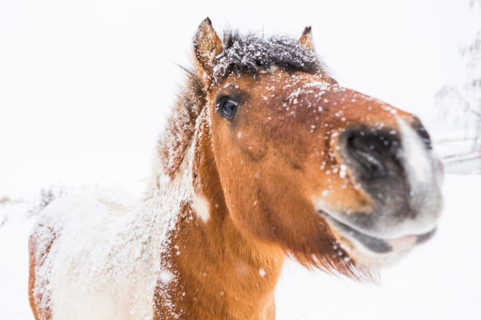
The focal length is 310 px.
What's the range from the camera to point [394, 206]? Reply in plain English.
In camera coordinates, point [394, 206] has a depth of 468 millimetres.
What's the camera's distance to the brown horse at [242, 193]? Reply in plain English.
The distance between the camera and the brown horse at [242, 193] comes out to 740 millimetres.
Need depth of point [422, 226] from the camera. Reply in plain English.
Along the camera's viewing axis, point [422, 226] is 482 millimetres out.
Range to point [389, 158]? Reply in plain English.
Point [389, 158] has a depth from the camera of 463 millimetres.
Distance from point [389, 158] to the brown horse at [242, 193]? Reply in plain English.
The segment joining the brown horse at [242, 193] and point [389, 158] has a length of 364 millimetres.
